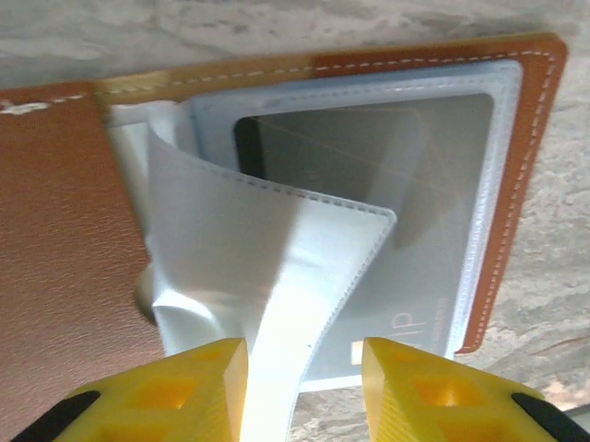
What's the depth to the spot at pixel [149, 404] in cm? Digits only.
6.7
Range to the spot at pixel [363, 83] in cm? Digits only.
8.1
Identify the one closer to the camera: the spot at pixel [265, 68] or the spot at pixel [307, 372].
spot at pixel [265, 68]
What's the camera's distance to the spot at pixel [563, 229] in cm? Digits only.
12.1
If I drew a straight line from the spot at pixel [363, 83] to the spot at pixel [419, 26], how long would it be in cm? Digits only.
1.7
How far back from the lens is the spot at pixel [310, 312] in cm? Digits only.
10.0
